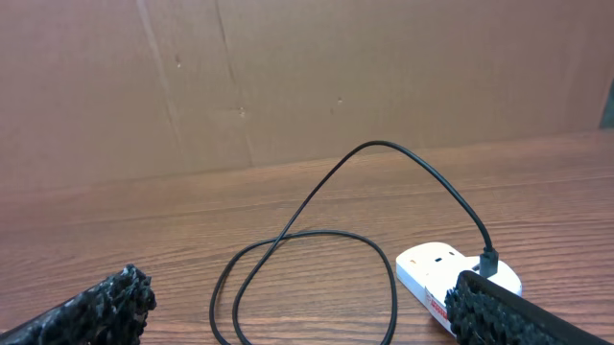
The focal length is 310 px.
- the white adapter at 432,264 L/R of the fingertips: right
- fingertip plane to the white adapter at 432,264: 16.5 centimeters
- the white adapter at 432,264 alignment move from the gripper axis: right by 12.3 centimeters / down by 13.6 centimeters
